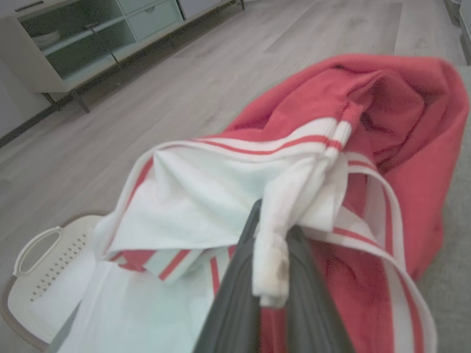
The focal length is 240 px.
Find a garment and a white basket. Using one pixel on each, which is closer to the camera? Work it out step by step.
Garment: pixel (398, 123), depth ~ 10.9 cm
White basket: pixel (41, 274), depth ~ 47.6 cm
Comparison: 10.9 < 47.6
Answer: garment
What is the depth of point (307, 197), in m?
0.09
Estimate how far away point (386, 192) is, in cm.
10.1
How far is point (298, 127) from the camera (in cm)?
10.1
